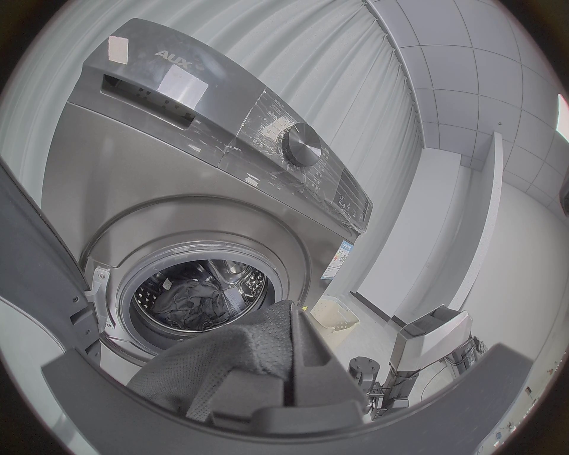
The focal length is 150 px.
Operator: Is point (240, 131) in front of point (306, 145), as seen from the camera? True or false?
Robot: true
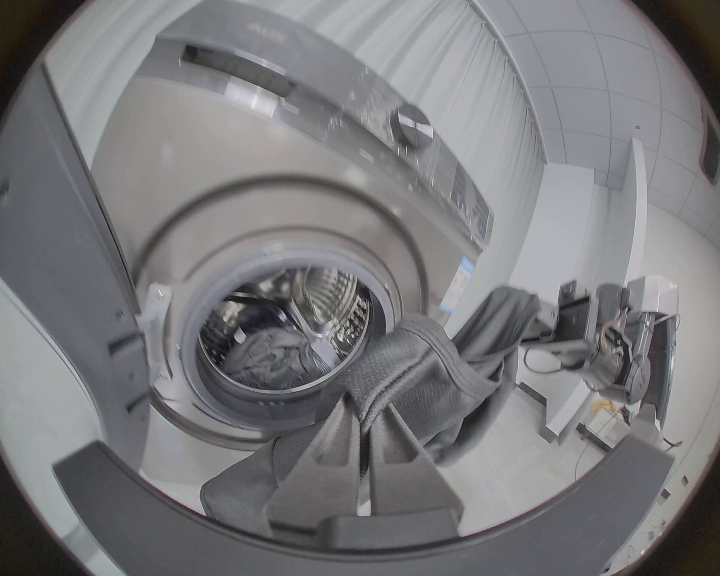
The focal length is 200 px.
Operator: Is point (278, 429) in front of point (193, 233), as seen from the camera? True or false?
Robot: false
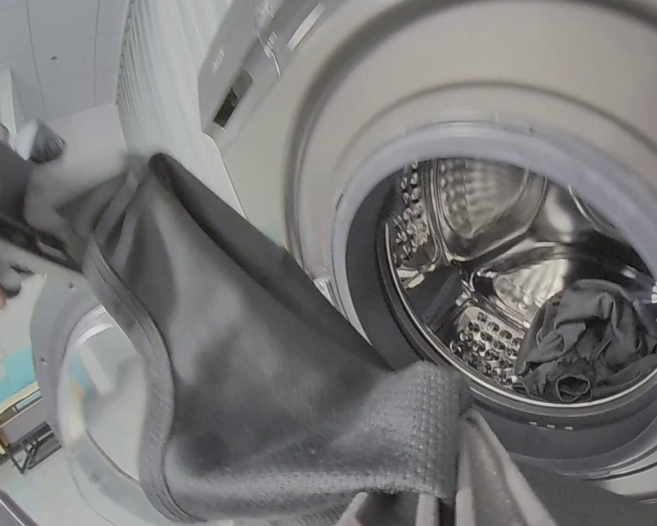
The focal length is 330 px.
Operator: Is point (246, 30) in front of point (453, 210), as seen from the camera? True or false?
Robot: true
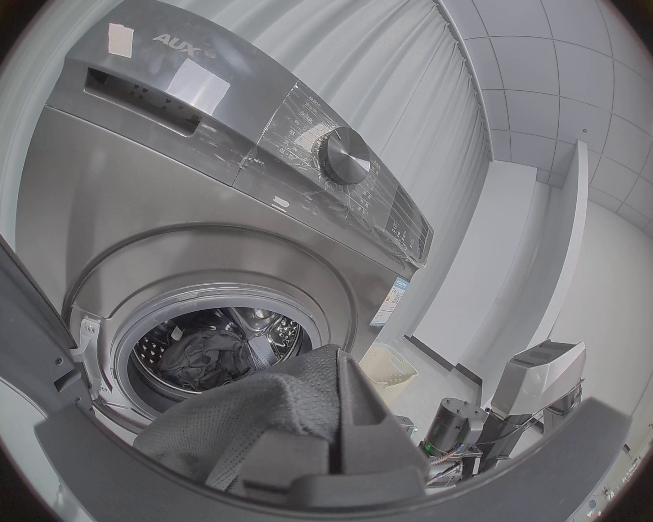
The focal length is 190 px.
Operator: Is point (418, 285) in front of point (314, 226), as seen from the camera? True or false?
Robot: false
